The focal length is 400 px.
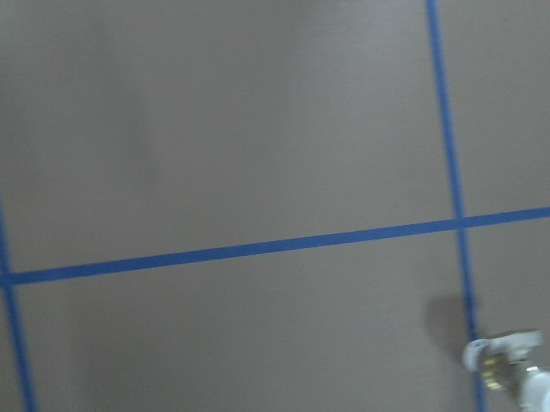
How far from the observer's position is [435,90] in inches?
14.48

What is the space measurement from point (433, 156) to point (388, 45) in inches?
4.33

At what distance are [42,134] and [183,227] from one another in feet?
0.451

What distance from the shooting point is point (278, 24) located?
0.348m

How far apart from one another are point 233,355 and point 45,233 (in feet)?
0.624

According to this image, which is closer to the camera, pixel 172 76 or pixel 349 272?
pixel 172 76

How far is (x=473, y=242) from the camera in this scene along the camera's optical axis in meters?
0.378

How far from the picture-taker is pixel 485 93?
374 millimetres

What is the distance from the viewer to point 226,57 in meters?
0.343

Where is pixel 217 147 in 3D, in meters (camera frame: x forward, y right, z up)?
(0.346, -0.050, 0.053)

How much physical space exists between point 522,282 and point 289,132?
0.270m

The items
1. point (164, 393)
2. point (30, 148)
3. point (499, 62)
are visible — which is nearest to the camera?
point (30, 148)

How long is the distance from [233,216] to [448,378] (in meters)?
0.257

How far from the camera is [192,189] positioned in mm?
345

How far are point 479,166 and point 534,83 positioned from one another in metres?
0.097

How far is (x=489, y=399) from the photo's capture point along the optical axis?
0.386 meters

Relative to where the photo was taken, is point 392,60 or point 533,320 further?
point 533,320

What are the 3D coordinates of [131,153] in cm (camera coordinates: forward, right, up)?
(33.7, -12.2, 4.6)

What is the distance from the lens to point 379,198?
1.199ft

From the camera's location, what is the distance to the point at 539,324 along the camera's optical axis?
0.390m

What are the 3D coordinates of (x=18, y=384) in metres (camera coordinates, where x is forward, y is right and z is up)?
(0.333, -0.216, -0.149)

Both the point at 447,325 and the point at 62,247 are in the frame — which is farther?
the point at 447,325

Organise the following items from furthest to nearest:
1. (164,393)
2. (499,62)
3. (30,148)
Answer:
(499,62)
(164,393)
(30,148)
